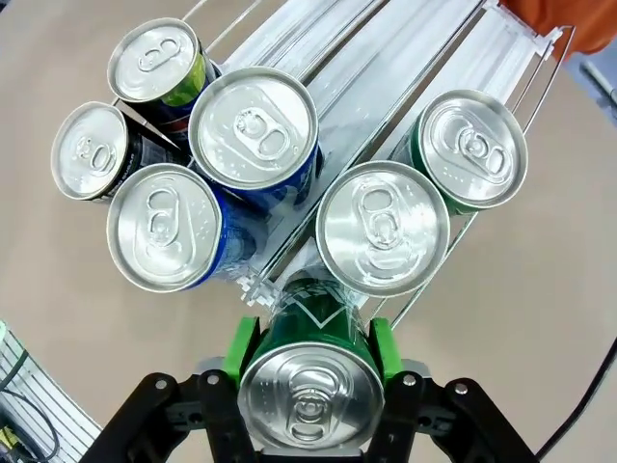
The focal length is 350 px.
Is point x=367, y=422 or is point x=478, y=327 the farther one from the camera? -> point x=478, y=327
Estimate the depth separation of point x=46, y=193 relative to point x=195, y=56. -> 129 millimetres
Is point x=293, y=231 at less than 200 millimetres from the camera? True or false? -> false
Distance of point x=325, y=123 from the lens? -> 264 millimetres
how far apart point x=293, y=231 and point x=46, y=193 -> 255 millimetres
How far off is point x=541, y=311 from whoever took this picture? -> 267 millimetres
